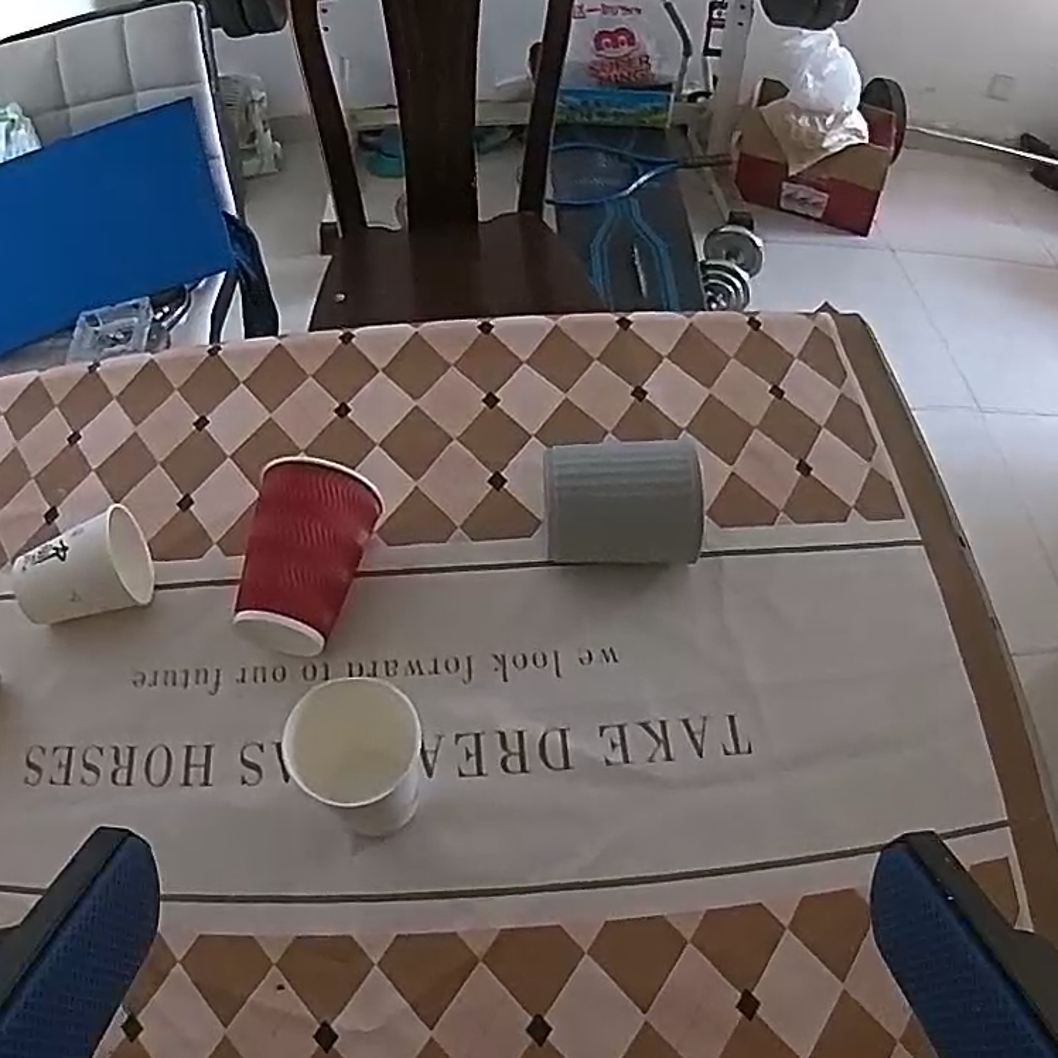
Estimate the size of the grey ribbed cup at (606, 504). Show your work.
Physical span ≈ 10.3 cm
Edge pixels: (546, 506), (705, 501)
Span in pixels = √((705 − 546)² + (506 − 501)²) = 159 px
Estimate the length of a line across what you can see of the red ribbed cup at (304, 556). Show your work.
Physical span ≈ 7.8 cm
Edge pixels: (246, 539), (359, 572)
Span in pixels = √((359 − 246)² + (572 − 539)²) = 118 px
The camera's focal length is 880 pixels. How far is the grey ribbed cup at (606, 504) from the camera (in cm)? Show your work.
Distance from the camera = focal length × physical span / span in pixels = 880 × 10.3 / 159 = 57.0 cm
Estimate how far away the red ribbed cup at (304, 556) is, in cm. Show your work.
Distance from the camera = focal length × physical span / span in pixels = 880 × 7.8 / 118 = 58.2 cm
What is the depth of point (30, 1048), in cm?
7.6
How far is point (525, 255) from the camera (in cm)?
135.0
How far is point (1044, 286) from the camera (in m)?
2.001
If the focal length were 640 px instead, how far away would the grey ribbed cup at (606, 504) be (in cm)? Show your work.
Distance from the camera = focal length × physical span / span in pixels = 640 × 10.3 / 159 = 41.5 cm
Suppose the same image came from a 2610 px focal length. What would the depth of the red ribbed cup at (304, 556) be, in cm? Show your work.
Distance from the camera = focal length × physical span / span in pixels = 2610 × 7.8 / 118 = 172.5 cm
